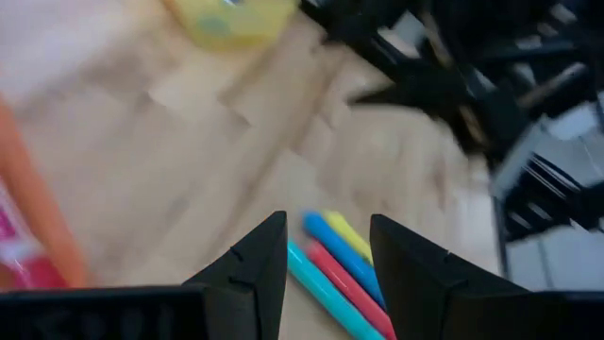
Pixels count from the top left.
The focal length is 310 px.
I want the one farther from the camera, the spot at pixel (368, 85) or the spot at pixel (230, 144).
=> spot at pixel (368, 85)
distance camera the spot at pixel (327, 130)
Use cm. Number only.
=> 36.8
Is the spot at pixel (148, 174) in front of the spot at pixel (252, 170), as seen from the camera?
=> yes
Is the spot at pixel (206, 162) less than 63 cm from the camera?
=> yes
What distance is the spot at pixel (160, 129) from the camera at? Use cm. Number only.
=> 26.1
